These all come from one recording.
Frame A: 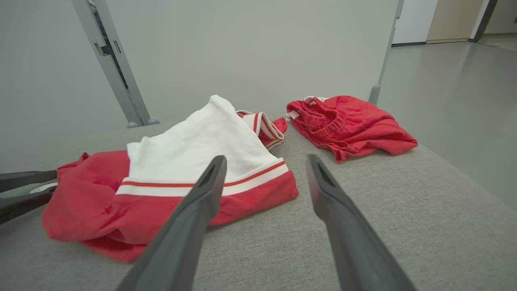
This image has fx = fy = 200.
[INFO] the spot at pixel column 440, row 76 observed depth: 2.223 metres
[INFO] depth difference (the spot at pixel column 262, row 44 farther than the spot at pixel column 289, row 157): 0.396 metres
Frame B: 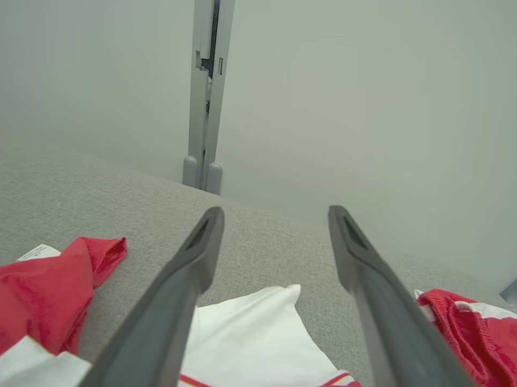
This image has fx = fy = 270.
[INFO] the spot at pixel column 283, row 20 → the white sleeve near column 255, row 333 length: 0.548 metres
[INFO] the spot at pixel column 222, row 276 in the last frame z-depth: 0.272 metres
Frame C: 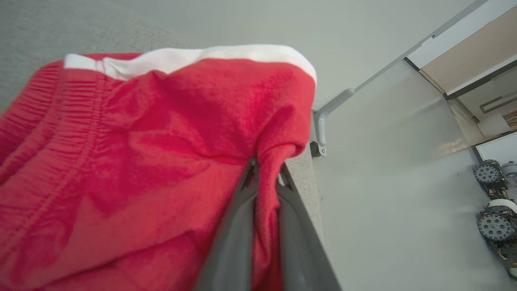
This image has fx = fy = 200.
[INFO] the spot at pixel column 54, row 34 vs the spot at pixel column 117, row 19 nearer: The spot at pixel column 54, row 34
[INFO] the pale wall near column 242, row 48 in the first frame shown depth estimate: 0.666 metres
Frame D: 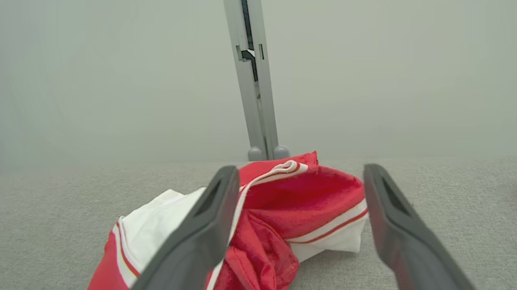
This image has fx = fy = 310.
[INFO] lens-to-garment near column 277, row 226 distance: 0.221 metres
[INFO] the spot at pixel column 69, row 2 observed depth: 0.779 metres
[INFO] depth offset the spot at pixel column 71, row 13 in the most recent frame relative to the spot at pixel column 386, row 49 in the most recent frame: 0.127 metres
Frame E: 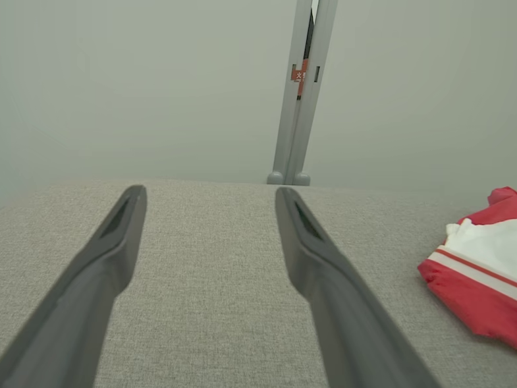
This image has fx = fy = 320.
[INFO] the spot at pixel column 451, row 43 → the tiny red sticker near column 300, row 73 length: 0.321 metres
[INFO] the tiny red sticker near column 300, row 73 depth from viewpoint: 0.728 metres
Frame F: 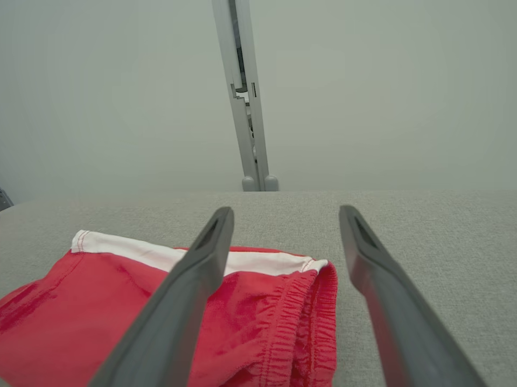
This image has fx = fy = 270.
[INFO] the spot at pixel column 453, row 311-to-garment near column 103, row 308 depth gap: 0.040 metres
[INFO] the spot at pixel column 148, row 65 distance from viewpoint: 0.697 metres
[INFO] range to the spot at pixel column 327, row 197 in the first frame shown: 0.080 metres
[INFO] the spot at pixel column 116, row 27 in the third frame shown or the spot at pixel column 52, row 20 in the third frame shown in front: The spot at pixel column 52, row 20 in the third frame shown
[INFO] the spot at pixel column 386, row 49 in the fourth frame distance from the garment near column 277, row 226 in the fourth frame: 0.580 metres
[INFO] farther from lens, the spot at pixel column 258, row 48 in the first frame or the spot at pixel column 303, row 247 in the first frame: The spot at pixel column 258, row 48 in the first frame
